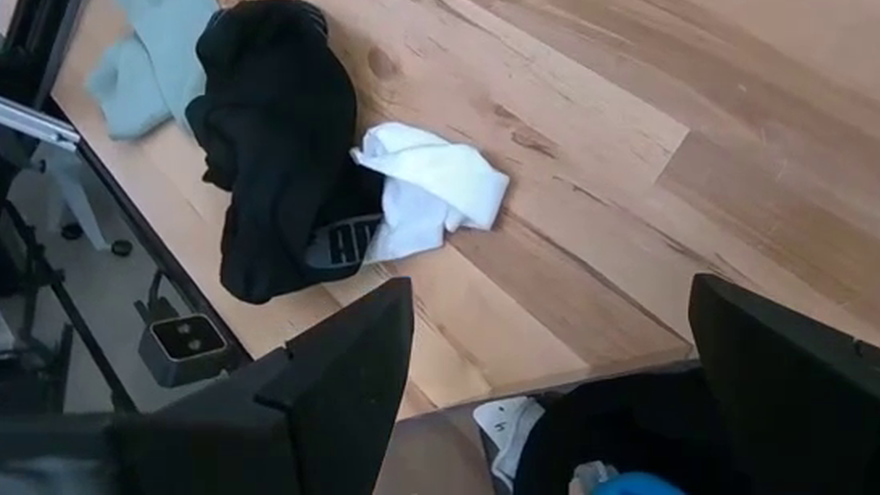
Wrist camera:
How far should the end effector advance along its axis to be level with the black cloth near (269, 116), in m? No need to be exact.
Approx. 0.25 metres.
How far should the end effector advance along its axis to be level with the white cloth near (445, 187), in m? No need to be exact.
Approx. 0.19 metres.
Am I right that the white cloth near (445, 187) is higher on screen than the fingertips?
Yep.
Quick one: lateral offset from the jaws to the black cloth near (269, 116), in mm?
It's 171 millimetres left.
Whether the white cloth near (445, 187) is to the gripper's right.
Nope
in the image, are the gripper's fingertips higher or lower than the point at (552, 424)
In the image, the gripper's fingertips appear higher than the point at (552, 424).
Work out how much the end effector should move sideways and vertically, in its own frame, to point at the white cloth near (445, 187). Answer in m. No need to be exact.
Move the gripper 0.05 metres left and 0.04 metres down.
